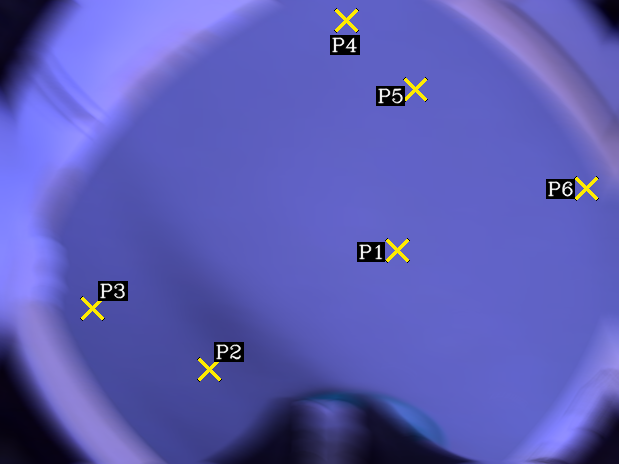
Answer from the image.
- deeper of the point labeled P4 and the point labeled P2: point labeled P4
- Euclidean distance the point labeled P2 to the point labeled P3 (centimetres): 8.9
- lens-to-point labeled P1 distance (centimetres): 15.6
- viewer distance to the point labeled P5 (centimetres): 17.2
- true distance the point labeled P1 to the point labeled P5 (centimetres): 9.2
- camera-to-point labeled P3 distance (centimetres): 15.9
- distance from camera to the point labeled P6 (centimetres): 15.6
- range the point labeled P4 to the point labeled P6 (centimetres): 20.8
